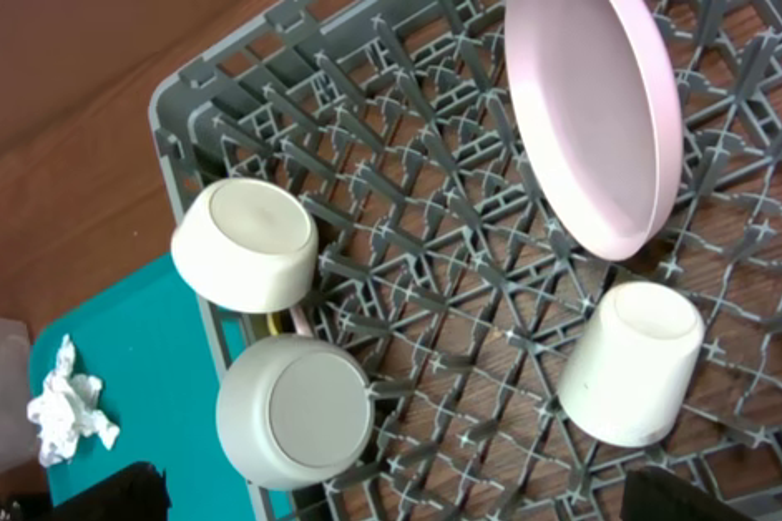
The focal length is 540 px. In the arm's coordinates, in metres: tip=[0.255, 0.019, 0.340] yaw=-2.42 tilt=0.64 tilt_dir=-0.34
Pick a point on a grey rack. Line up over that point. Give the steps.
Grey rack: pixel (518, 486)
Spot straight below the gripper: (546, 396)
Error right in the image ≈ -0.021 m
Error up in the image ≈ -0.067 m
Image right, in the arm's axes = (cos(yaw), sin(yaw)) = (cos(-2.42), sin(-2.42)) = (-0.751, -0.661)
Image up, in the arm's axes = (-sin(yaw), cos(yaw)) = (0.661, -0.751)
Move = error right * image right + error up * image up = -0.021 * (-0.751, -0.661) + (-0.067) * (0.661, -0.751) = (-0.029, 0.064) m
New position = tip + move = (0.255, 0.019) + (-0.029, 0.064) = (0.226, 0.083) m
Length of the move = sqrt((-0.029)^2 + 0.064^2) = 0.070 m
Lined up before moving (within 0.02 m)? 0.070 >= 0.02, so no
